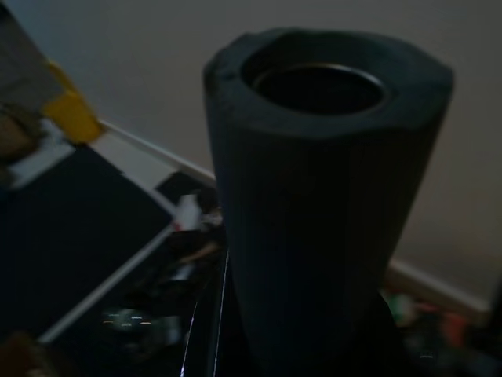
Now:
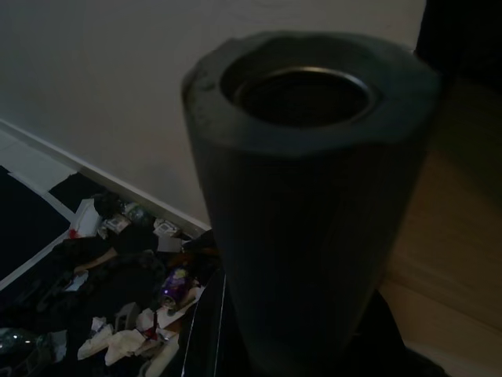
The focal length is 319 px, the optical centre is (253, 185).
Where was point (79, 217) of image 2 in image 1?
[180, 211]
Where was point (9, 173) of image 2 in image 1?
[120, 174]
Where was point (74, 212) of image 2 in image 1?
[176, 207]
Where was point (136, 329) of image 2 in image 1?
hidden
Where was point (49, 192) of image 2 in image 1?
[154, 189]
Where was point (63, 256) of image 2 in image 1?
[170, 247]
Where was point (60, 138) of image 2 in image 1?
[162, 139]
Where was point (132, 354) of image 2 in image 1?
hidden
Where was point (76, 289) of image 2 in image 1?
[182, 278]
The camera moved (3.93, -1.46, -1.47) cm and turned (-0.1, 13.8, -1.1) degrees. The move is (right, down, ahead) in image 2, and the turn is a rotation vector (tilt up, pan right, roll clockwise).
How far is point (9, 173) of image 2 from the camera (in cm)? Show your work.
Match in image 1: (120, 174)
Lens distortion: small
Without the rotation = (120, 174) rotated by (0.1, -13.8, 1.1) degrees = (18, 168)
Shift in x = 18 - 9 = 9 px, too small to triangulate
Depth by eye ~ 84.4 cm
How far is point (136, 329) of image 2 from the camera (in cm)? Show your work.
Match in image 1: hidden, so can't triangulate
Depth by eye ~ 49.2 cm
